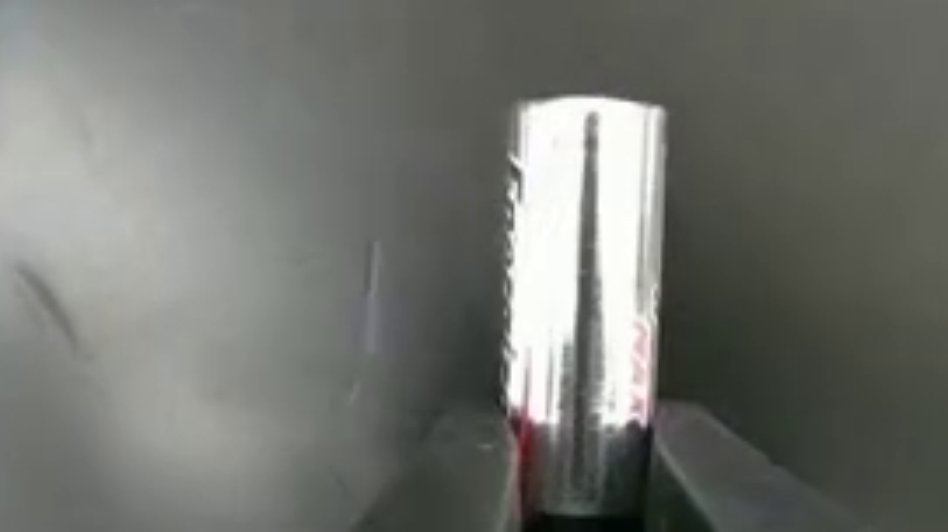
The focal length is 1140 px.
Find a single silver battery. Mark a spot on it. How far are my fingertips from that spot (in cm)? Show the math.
Where the fingertips would meet: pixel (577, 467), depth ≈ 11.0 cm
Single silver battery: pixel (585, 330), depth ≈ 9.9 cm
Ahead = object depth - fingertip depth = 9.9 - 11.0 = -1.1 cm
Right of the fingertips ≈ 0.0 cm
Down from the fingertips ≈ -1.4 cm
Total distance = √(ahead² + right² + down²) = √((-1.1)² + 0.0² + (-1.4)²) = 1.8 cm
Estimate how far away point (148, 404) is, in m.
0.113
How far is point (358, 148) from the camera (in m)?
0.113
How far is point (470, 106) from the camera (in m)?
0.113
